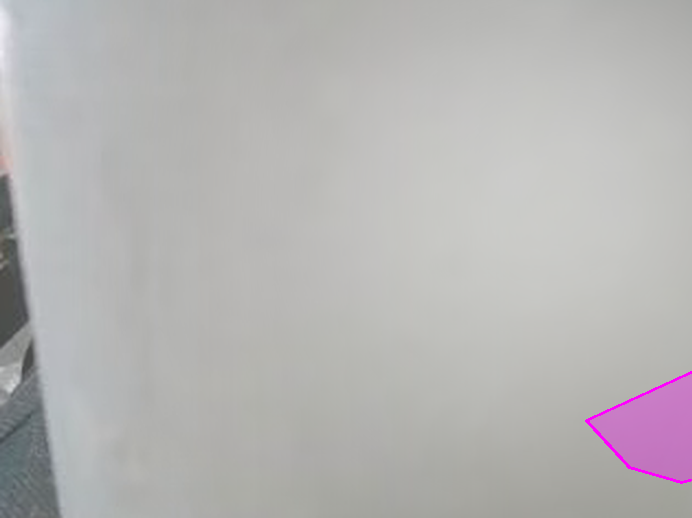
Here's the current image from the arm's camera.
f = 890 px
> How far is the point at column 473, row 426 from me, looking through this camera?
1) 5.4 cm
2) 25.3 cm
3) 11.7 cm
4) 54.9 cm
1) 5.4 cm
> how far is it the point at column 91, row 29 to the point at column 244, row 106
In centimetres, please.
1.1 cm.
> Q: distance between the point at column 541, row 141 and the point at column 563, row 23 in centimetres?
0.6 cm.
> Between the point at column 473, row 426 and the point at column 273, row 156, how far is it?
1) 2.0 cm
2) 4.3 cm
1) 2.0 cm
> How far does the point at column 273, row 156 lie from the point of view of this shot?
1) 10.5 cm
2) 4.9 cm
2) 4.9 cm
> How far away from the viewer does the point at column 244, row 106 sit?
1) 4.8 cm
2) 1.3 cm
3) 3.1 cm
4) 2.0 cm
1) 4.8 cm
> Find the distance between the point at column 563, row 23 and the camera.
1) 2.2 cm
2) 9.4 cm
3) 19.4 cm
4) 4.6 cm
4) 4.6 cm
